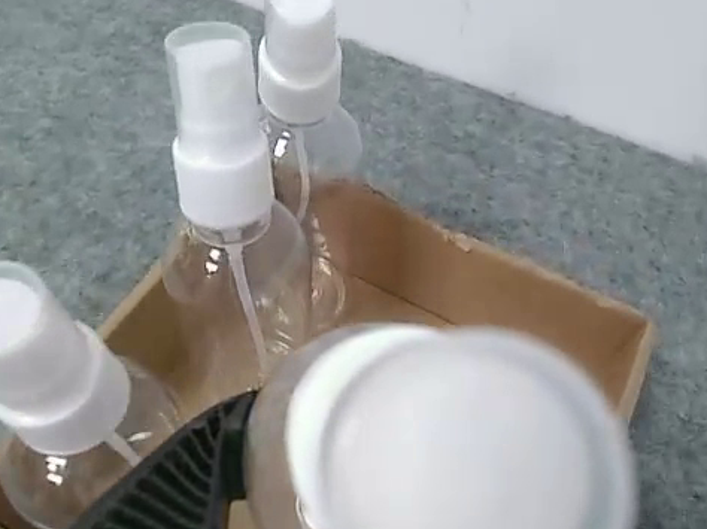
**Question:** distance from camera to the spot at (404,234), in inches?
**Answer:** Roughly 11.4 in.

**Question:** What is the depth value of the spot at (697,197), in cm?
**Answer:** Roughly 37.8 cm.

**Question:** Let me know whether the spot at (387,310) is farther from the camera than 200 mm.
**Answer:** Yep.

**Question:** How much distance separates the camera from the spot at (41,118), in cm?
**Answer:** Roughly 42.2 cm.

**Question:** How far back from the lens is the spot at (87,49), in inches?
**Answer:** Roughly 18.1 in.

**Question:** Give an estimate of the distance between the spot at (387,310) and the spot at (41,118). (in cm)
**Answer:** Roughly 26.6 cm.

